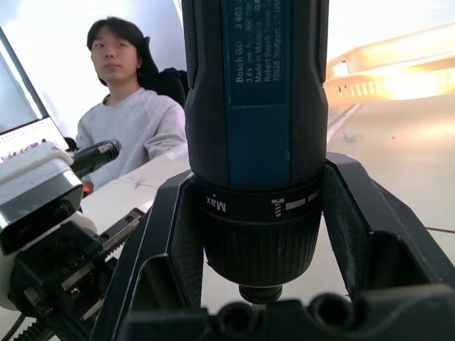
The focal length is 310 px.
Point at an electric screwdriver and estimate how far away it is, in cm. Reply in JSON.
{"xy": [256, 39], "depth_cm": 6.3}
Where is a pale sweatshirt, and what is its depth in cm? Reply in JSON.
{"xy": [146, 122], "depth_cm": 93.8}
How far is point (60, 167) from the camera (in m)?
0.142
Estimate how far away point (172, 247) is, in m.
0.062
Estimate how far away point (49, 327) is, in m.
0.146
